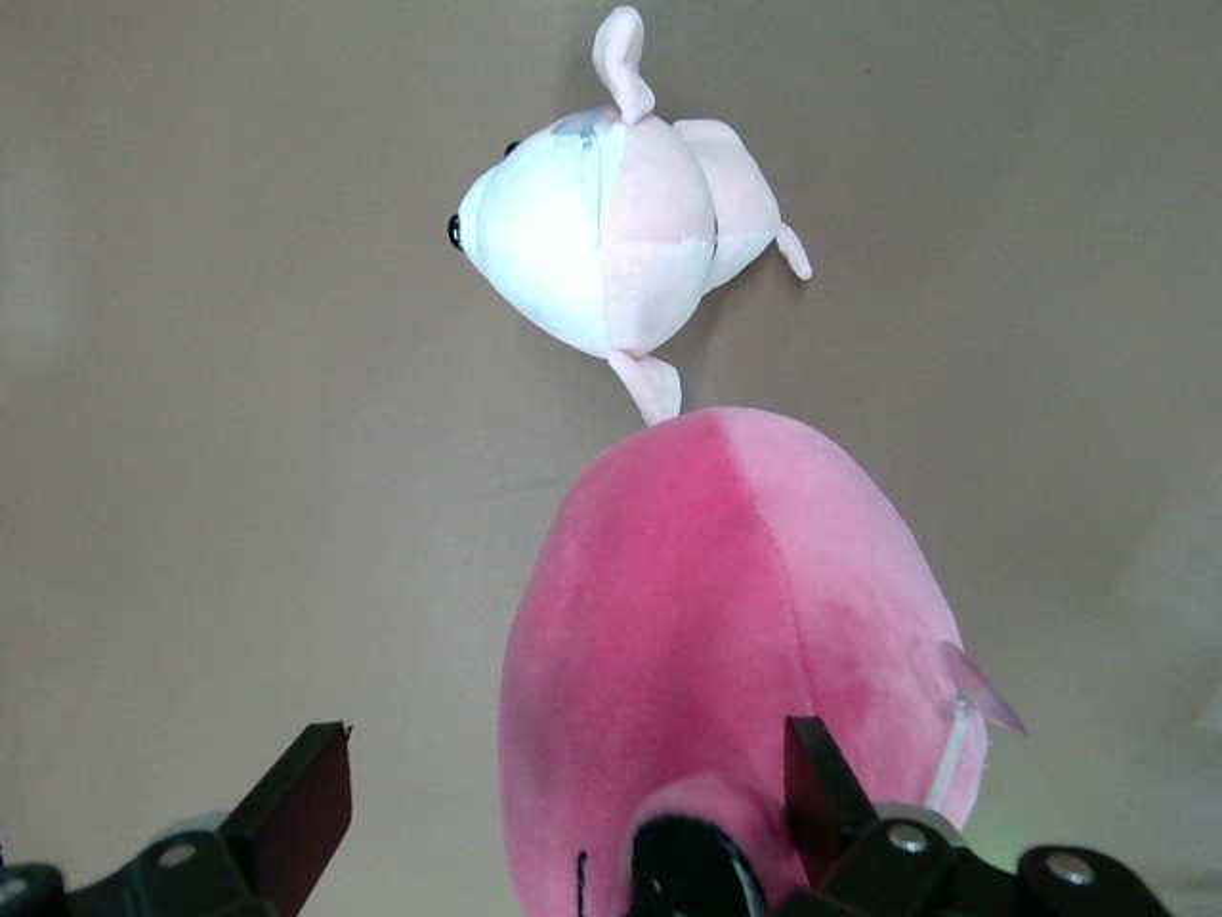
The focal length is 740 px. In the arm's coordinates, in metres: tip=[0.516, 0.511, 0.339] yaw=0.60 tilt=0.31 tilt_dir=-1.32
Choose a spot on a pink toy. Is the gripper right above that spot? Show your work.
Pink toy: at (617, 214)
Spot straight below the gripper: (569, 718)
Offset right in the picture ≈ -0.005 m, after correcting for the viewing angle (in raw pixels, the point is right of the landing spot)
Offset up in the picture ≈ 0.094 m
Picture right, in the arm's axes = (cos(yaw), sin(yaw)) = (cos(0.60), sin(0.60)) = (0.825, 0.565)
Picture up, in the arm's axes = (-sin(yaw), cos(yaw)) = (-0.565, 0.825)
Move = offset right * picture right + offset up * picture up = -0.005 * (0.825, 0.565) + 0.094 * (-0.565, 0.825) = (-0.057, 0.075) m
Goal = tip + move = (0.516, 0.511) + (-0.057, 0.075) = (0.459, 0.586) m
Distance to move = sqrt((-0.057)^2 + 0.075^2) = 0.094 m
Lined up (within 0.02 m)? 0.094 >= 0.02, so no
